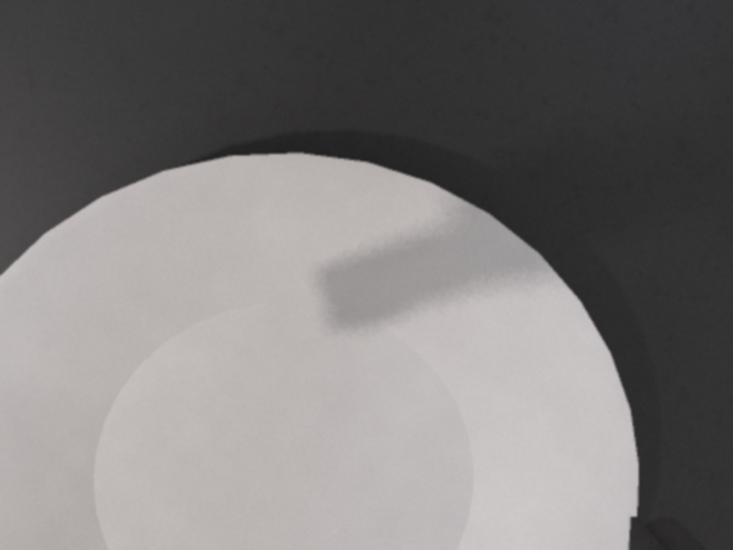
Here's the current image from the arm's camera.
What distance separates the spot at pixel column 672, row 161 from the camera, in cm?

Estimated at 22.5 cm.

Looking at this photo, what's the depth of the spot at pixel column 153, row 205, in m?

Depth: 0.196 m.

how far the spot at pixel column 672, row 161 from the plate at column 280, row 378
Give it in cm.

12.2 cm

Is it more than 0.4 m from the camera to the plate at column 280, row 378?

no

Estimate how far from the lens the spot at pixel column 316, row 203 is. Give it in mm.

I'd say 202 mm.

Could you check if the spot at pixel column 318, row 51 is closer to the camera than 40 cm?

yes

